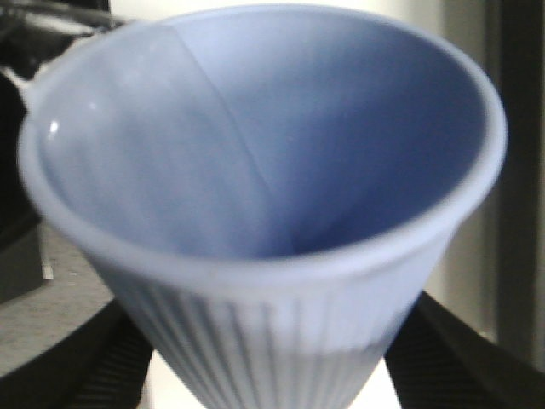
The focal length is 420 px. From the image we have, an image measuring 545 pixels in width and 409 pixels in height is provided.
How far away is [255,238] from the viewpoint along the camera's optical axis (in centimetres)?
14.1

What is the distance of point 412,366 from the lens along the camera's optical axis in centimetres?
9.7

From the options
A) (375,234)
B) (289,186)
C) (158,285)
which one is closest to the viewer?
(158,285)

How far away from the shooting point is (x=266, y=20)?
0.362 feet

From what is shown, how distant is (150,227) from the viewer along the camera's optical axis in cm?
11.2

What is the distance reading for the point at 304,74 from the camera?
0.381 feet

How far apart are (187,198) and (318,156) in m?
0.04

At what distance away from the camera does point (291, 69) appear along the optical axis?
0.381 ft

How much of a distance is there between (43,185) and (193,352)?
0.04m

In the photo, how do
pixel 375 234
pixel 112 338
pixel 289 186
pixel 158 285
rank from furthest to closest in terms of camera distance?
pixel 289 186 > pixel 375 234 > pixel 112 338 > pixel 158 285

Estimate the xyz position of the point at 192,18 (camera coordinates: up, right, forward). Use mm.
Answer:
(46, -22, 109)

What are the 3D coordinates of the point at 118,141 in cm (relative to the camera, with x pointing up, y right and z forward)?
(1.3, -3.8, 10.0)

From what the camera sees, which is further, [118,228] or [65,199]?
[118,228]

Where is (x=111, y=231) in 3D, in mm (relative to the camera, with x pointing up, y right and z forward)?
(-8, -37, 95)

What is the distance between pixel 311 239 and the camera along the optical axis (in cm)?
14.3

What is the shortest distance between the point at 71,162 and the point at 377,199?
0.08 m

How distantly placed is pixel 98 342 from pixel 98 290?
0.32 meters

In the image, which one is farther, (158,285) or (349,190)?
(349,190)

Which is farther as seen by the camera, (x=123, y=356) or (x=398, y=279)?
(x=123, y=356)

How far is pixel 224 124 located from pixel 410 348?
0.258 ft

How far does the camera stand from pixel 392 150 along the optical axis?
0.11 m

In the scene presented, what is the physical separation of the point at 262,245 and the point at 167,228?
0.118ft

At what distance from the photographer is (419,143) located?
0.10m
